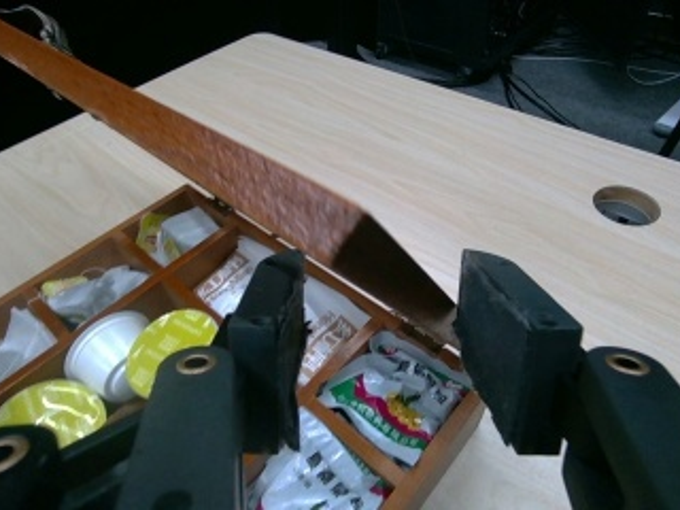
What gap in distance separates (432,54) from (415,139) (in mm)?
1498

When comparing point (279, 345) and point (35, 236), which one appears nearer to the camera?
point (279, 345)

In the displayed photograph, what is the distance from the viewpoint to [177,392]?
0.061 metres

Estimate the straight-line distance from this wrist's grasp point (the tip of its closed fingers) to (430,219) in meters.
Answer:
0.277

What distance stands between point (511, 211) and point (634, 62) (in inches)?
71.08

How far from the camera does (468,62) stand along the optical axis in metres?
1.689

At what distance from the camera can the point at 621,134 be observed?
1.439 m

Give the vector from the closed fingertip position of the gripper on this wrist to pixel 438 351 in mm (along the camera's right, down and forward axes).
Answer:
(41, 43, 124)

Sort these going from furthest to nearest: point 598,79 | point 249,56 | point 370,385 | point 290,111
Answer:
point 598,79
point 249,56
point 290,111
point 370,385

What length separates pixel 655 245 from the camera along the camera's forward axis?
13.50 inches

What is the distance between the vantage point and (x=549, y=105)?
157.6cm

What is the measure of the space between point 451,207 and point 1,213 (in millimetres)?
410

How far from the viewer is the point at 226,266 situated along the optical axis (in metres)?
0.310

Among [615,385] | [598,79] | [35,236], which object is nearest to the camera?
[615,385]

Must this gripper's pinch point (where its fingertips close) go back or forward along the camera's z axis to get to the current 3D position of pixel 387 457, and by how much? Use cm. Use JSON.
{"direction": "forward", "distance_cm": 9.0}

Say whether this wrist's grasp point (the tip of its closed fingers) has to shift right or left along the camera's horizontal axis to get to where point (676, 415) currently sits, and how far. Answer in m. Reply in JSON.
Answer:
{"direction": "right", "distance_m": 0.032}

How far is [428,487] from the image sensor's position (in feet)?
0.709

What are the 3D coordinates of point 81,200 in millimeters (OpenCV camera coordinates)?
(-241, -51, 430)

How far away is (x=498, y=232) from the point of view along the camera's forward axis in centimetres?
36.3

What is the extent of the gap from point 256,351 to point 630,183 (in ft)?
1.381

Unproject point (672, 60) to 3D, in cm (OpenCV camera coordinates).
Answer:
(125.7, -73.6, 172.7)

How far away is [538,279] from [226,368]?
307mm

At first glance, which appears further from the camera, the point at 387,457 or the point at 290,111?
the point at 290,111

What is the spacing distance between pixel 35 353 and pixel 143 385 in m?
0.086

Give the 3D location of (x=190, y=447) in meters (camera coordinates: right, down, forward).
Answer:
(-0.017, 0.022, 0.052)

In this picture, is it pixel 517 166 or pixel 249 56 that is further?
pixel 249 56

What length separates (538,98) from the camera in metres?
1.597
